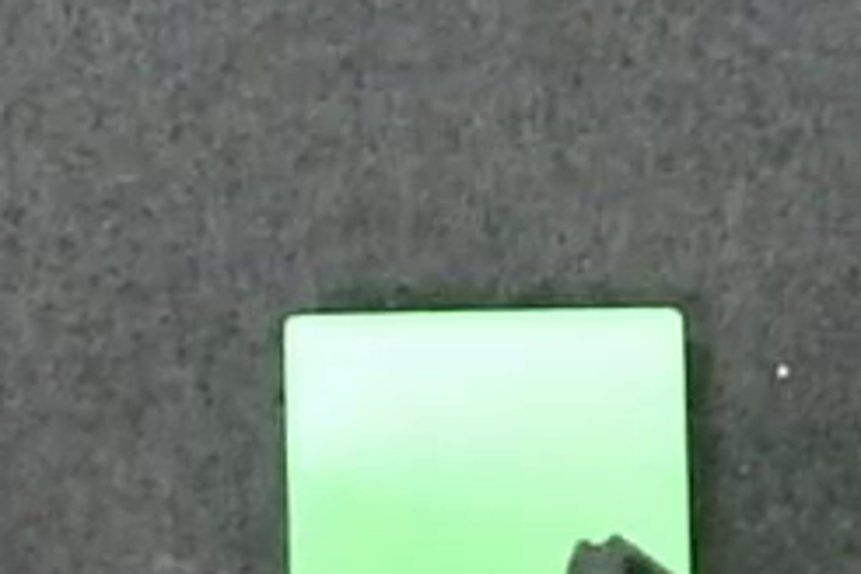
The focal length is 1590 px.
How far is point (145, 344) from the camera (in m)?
0.148
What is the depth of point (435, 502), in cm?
14.0
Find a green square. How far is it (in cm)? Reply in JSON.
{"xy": [488, 505], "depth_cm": 14.0}
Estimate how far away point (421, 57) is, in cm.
14.9
